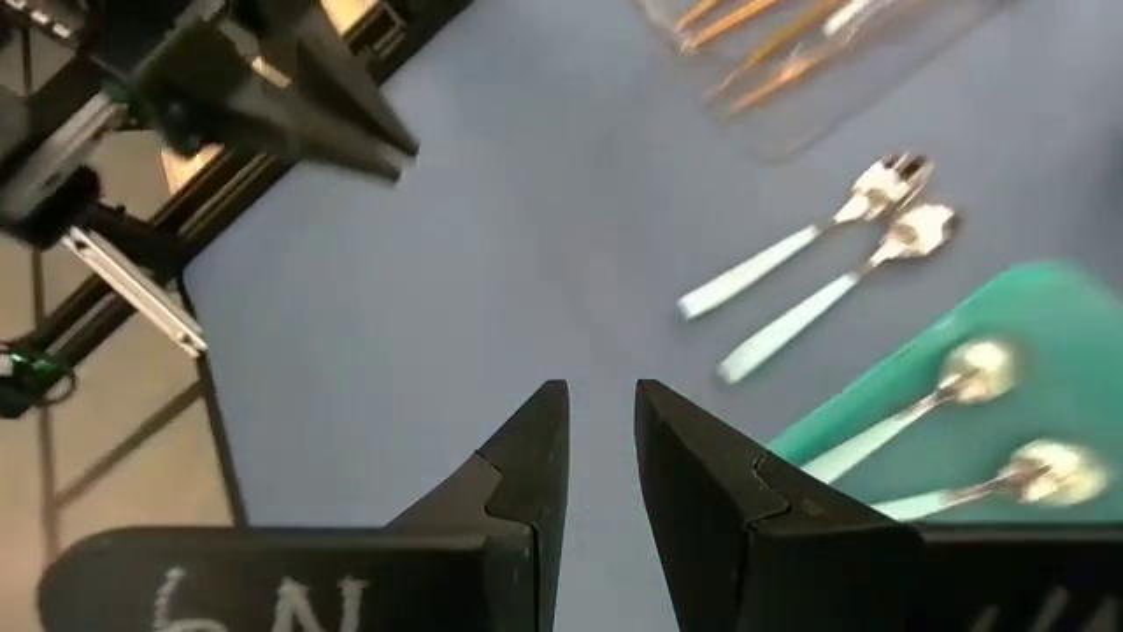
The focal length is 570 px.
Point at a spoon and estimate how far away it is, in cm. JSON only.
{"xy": [922, 229], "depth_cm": 31.2}
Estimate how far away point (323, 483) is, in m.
0.44
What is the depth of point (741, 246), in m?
0.36
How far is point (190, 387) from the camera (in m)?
0.53
